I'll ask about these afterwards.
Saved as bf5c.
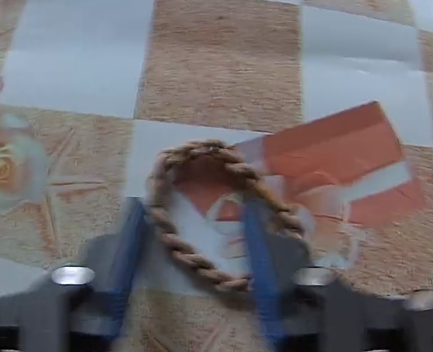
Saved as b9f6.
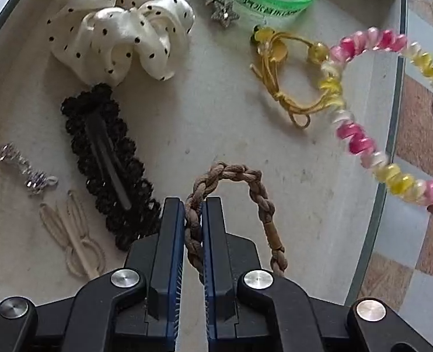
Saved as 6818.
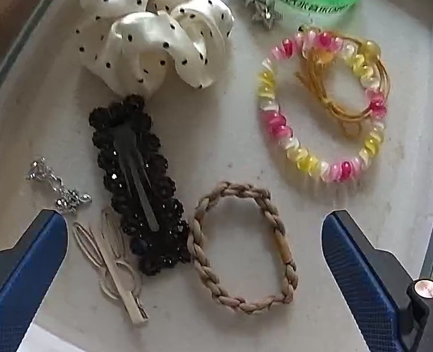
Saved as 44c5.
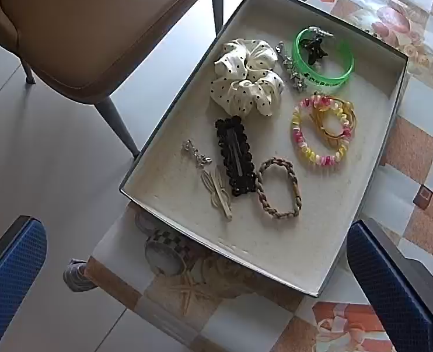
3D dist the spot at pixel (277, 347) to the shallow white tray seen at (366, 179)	191 millimeters.
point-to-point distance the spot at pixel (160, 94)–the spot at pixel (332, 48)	680 millimeters.
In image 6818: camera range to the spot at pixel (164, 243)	157 millimeters.
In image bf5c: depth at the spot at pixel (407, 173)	140 millimeters.
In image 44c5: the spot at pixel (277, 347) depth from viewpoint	322 millimeters.
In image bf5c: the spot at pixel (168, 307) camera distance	125 millimeters.
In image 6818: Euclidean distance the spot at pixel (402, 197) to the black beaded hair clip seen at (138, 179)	134 millimeters.
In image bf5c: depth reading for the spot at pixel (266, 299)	85 millimeters.
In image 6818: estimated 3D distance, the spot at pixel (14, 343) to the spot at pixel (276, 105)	146 millimeters.
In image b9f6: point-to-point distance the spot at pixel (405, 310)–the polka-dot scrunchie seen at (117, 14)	243 millimeters.
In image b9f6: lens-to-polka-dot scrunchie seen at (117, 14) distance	133 millimeters.
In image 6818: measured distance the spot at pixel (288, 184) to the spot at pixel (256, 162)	19 millimeters.
